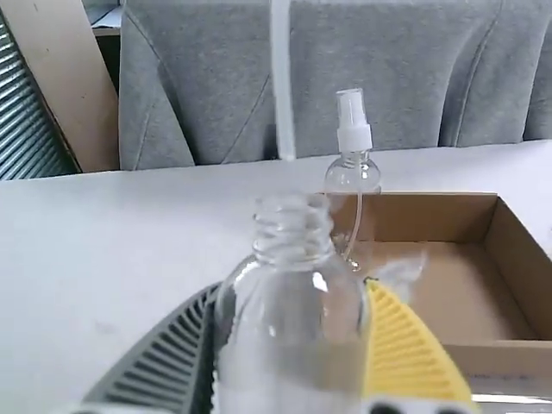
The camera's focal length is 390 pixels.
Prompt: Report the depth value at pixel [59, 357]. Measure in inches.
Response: 10.9 inches.

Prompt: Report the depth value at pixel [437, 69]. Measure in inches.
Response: 17.6 inches.

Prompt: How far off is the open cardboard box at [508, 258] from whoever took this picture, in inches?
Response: 12.4 inches.

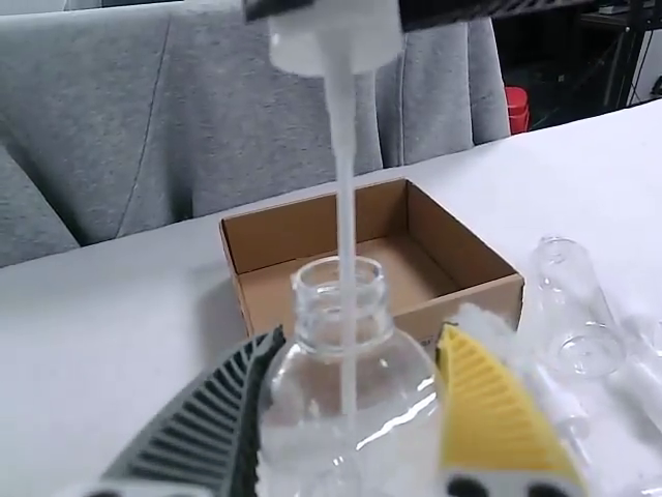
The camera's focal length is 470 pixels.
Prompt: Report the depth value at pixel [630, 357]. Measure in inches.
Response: 10.9 inches.

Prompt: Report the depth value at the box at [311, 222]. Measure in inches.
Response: 15.4 inches.

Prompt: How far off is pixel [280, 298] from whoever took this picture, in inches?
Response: 14.3 inches.

